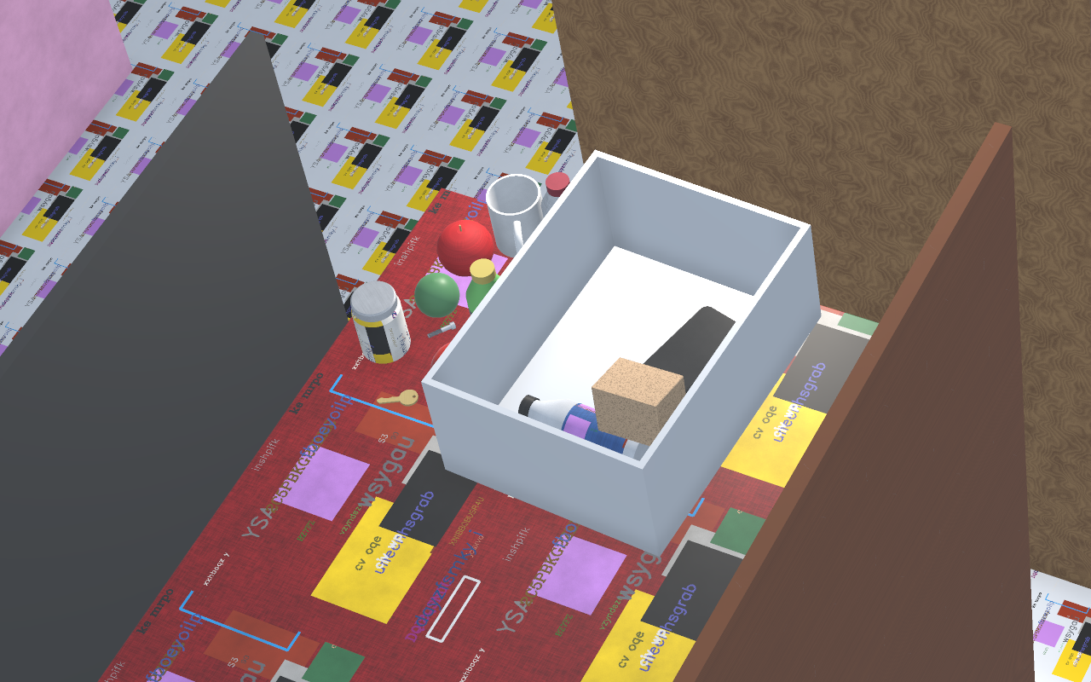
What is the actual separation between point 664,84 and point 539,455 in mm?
804

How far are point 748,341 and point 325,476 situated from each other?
21.50 inches

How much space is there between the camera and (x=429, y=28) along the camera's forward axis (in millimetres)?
5634

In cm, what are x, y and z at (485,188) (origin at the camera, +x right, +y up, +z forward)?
(-10.3, 26.0, 536.5)

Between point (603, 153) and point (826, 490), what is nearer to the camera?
point (826, 490)

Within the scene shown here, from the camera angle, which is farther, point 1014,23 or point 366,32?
point 366,32

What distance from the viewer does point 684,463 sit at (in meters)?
3.63

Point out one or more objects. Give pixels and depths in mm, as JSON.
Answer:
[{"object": "ball", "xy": [436, 295], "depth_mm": 3902}, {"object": "mug", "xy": [514, 210], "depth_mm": 4017}]

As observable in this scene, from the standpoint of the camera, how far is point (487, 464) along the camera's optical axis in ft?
12.21

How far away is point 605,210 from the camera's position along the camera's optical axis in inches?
154.27

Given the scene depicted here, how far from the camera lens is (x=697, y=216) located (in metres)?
3.83

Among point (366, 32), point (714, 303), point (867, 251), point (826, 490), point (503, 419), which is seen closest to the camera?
point (826, 490)

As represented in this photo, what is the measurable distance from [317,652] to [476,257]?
0.58 m

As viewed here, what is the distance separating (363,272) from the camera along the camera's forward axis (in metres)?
5.28

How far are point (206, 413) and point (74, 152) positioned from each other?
1.48 meters

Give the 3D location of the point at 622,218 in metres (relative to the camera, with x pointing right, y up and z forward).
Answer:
(0.096, 0.153, 3.919)

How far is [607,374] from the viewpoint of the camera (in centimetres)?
369.7

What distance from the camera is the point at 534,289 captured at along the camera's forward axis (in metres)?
3.82
